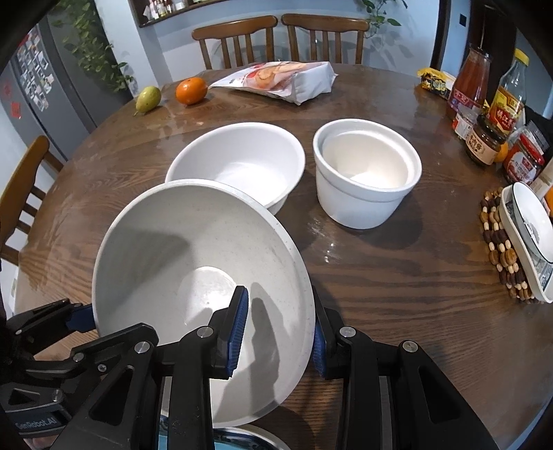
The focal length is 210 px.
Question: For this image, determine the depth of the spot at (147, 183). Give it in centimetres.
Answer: 22.8 cm.

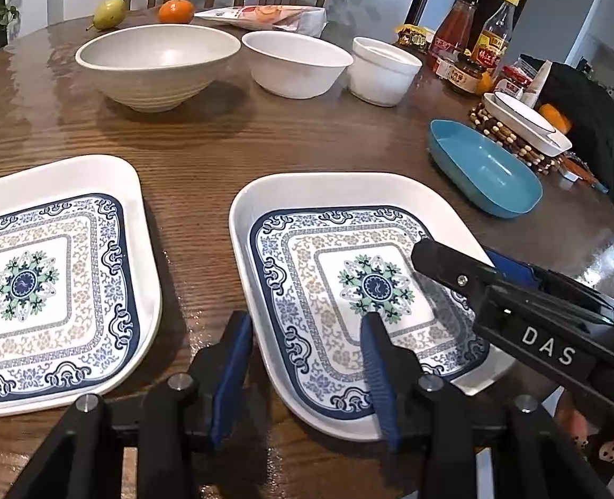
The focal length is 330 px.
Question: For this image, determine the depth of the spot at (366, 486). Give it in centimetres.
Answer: 10.3 cm.

